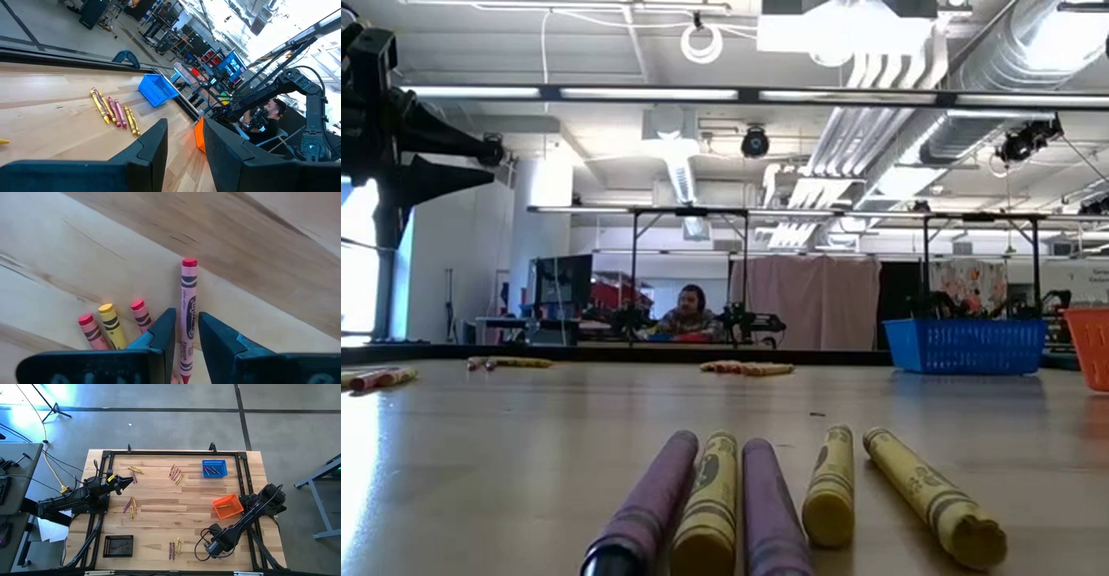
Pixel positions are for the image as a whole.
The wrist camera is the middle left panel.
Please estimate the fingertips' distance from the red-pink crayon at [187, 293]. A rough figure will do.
roughly 1 in
